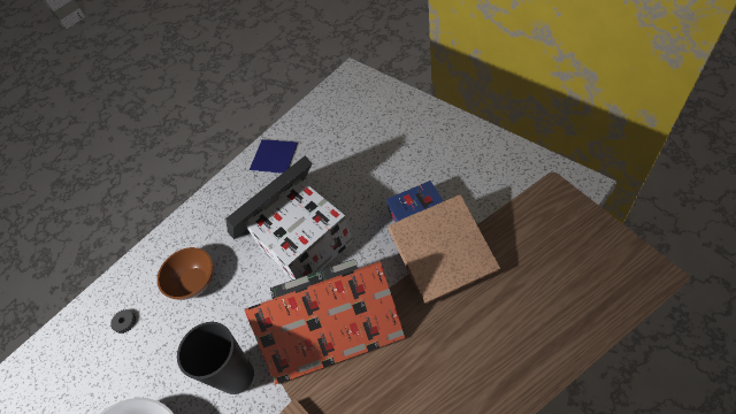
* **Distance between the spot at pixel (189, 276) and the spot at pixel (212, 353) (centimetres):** 15.7
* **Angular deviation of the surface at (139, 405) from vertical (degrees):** 23
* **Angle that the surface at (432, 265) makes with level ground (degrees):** 17
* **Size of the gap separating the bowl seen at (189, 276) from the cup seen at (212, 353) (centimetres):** 9.8
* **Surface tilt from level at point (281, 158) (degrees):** 0
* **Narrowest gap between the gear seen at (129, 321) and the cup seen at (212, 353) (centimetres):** 15.4
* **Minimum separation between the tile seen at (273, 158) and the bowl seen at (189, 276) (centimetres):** 17.3
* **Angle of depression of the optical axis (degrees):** 55
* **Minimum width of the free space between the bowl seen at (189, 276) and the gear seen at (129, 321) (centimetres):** 5.4
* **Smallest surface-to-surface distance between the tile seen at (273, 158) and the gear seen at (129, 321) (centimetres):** 28.3
